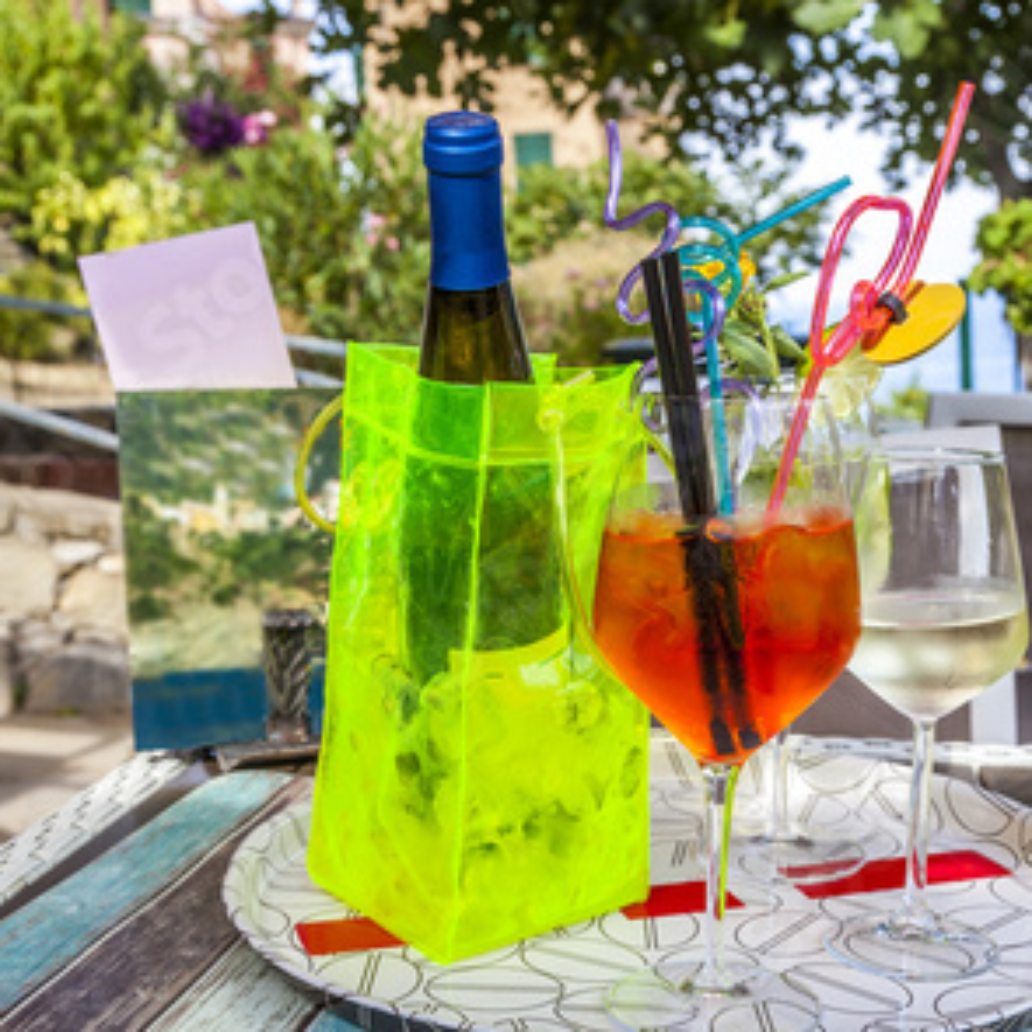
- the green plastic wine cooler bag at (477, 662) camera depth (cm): 85.4
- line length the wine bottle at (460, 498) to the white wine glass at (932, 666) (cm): 21.2
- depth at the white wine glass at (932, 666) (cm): 90.9
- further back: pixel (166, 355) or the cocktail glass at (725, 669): pixel (166, 355)
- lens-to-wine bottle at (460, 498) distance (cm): 85.3
